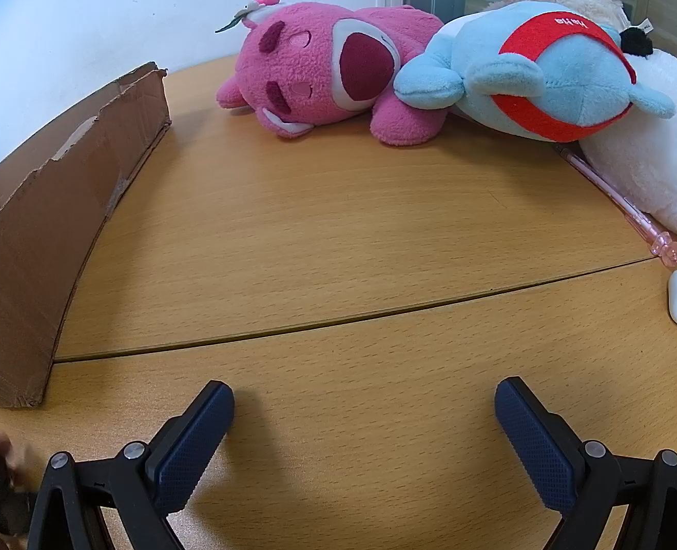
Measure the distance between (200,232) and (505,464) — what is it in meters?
0.161

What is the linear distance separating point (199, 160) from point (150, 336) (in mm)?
142

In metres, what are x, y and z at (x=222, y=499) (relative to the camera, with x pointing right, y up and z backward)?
(-0.035, -0.063, -0.069)

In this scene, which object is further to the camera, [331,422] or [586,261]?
[586,261]

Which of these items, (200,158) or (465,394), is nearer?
(465,394)

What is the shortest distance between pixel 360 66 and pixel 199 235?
0.141 metres

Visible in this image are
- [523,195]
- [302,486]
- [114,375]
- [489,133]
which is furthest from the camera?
[489,133]

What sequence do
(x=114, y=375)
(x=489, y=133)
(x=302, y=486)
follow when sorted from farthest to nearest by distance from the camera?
(x=489, y=133)
(x=114, y=375)
(x=302, y=486)

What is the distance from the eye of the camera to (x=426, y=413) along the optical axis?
8.4 centimetres

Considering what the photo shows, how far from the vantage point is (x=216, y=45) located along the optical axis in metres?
0.568

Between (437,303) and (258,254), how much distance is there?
76 mm

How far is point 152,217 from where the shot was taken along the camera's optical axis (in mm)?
164

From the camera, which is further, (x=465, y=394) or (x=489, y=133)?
(x=489, y=133)

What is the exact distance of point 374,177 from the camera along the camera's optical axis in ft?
0.537

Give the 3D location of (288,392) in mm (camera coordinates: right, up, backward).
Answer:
(-16, -37, -94)

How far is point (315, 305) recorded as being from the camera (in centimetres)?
11.3

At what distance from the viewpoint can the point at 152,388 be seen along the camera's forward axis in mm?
94

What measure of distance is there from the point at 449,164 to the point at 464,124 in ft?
0.230

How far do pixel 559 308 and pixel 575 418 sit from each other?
1.80 inches

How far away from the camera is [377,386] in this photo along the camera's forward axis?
0.306 ft

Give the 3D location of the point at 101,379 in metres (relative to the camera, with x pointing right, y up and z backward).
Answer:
(-0.097, -0.040, -0.096)

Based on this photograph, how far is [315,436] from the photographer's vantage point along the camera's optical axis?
8.3cm

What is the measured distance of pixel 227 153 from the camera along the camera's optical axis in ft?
0.661
